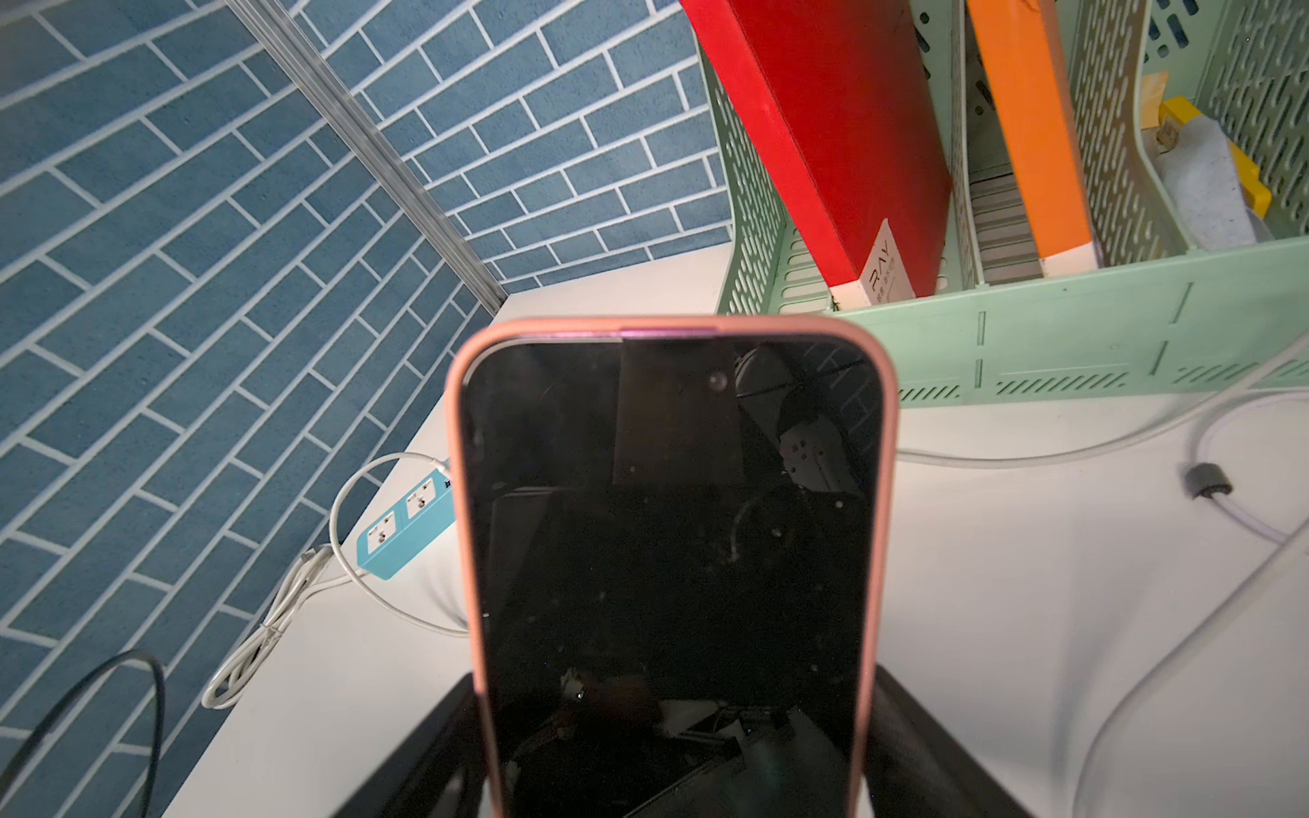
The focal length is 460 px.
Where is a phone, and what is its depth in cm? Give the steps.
Pixel: (675, 455)
Opposite edges: (463, 567), (883, 567)
Span in pixels = 883 - 463 = 420 px
Real span ~ 7.3 cm
Depth = focal length * real span / span in pixels = 460 * 7.3 / 420 = 8.0 cm
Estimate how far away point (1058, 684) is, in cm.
21.2
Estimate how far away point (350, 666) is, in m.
0.421
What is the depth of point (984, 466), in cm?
28.0
